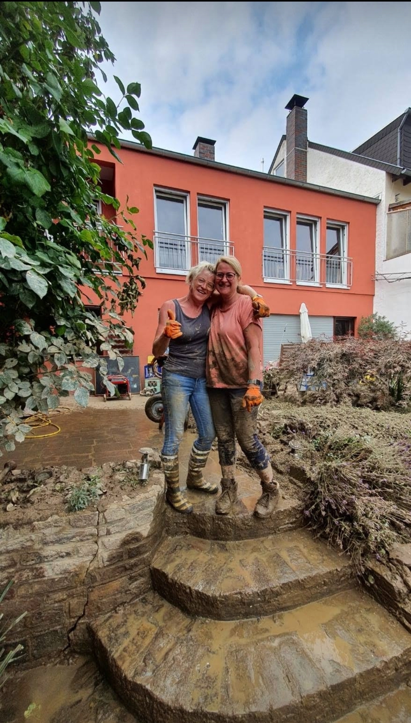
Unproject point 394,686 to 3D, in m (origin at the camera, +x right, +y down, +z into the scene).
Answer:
(0.85, 1.46, 1.30)

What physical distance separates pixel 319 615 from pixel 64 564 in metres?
1.34

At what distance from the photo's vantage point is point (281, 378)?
5.03 meters

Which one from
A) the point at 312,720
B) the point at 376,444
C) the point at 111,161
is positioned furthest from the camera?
the point at 111,161

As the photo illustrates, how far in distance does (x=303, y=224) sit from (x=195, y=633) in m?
10.7

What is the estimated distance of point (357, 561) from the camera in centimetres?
163

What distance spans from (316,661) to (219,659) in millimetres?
421

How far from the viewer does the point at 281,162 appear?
1228 centimetres

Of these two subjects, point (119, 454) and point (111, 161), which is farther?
point (111, 161)

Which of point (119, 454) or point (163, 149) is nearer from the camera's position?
point (119, 454)

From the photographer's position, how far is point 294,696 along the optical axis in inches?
45.2

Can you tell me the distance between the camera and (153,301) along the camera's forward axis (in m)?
7.51

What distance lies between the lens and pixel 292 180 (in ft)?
28.6

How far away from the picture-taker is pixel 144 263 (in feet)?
24.1

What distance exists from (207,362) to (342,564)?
139 centimetres

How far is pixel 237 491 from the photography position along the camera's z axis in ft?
7.04

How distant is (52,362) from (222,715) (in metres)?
1.59

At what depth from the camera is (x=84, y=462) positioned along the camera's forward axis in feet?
8.41

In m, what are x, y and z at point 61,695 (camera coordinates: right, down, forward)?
(-0.66, 1.52, 1.32)

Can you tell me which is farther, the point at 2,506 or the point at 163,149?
the point at 163,149

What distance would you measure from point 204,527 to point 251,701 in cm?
79

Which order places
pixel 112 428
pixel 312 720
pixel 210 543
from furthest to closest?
1. pixel 112 428
2. pixel 210 543
3. pixel 312 720

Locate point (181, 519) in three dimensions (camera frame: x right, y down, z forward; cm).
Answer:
(-16, 104, 190)
